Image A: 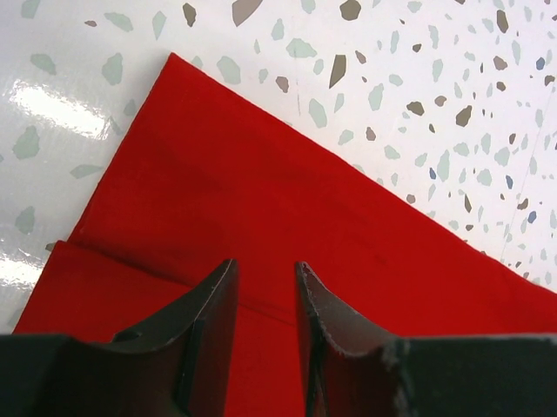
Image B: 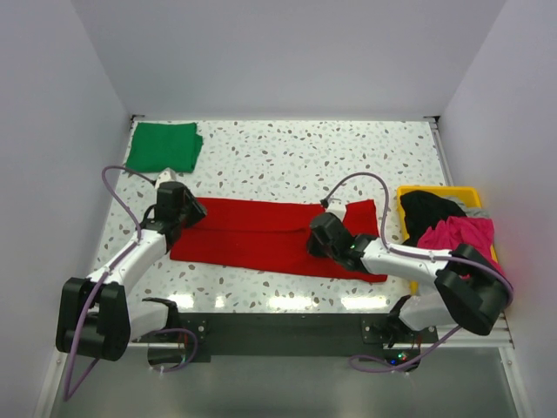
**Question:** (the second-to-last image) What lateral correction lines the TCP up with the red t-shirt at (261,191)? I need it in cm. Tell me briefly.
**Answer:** Probably 0.6 cm left.

